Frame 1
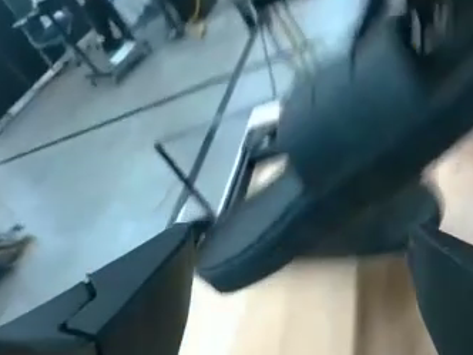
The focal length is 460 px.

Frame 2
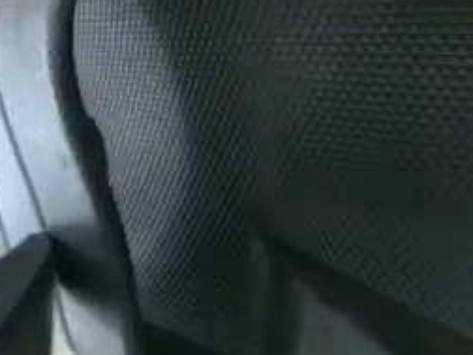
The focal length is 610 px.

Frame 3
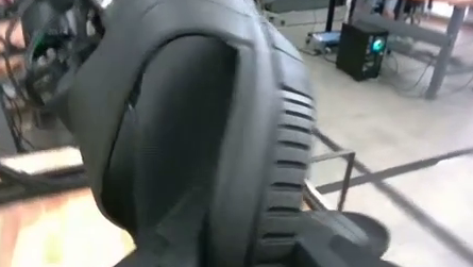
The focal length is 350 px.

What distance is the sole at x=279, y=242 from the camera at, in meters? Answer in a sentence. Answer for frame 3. The sole at x=279, y=242 sits 0.08 m from the camera.
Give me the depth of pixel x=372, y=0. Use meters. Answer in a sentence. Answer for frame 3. The depth of pixel x=372, y=0 is 3.79 m.
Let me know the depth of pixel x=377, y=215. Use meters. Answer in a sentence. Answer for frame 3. The z-distance from the camera to pixel x=377, y=215 is 1.91 m.
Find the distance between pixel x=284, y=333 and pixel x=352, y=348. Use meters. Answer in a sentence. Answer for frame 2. The segment joining pixel x=284, y=333 and pixel x=352, y=348 has a length of 0.02 m.
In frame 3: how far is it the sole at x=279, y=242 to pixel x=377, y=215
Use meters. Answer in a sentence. Measured point to point, the sole at x=279, y=242 and pixel x=377, y=215 are 2.03 m apart.
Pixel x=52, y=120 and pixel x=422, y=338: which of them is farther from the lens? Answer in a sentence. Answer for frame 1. Comparing pixel x=52, y=120 with pixel x=422, y=338, the object at greater depth is pixel x=52, y=120.
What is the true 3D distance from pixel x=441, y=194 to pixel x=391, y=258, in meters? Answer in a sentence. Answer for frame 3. A string stretched from pixel x=441, y=194 to pixel x=391, y=258 would measure 0.66 m.
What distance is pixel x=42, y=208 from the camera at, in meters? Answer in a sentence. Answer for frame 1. The estimated depth of pixel x=42, y=208 from the camera is 3.28 m.
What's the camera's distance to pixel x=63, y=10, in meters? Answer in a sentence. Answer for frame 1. In camera coordinates, pixel x=63, y=10 has a depth of 4.49 m.
